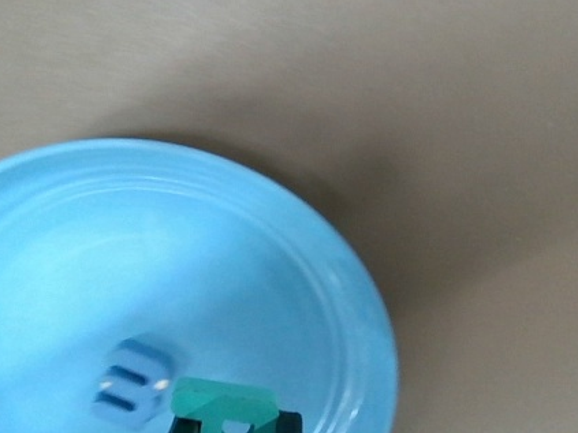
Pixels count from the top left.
the spot at (189,291) camera depth: 20.6 cm
the spot at (319,114) camera distance: 20.0 cm
the spot at (216,144) camera range: 19.9 cm
straight-line distance the spot at (86,21) to the spot at (541,359): 23.2 cm
the spot at (364,182) z distance from camera: 20.8 cm
the spot at (387,164) distance to camera: 20.7 cm
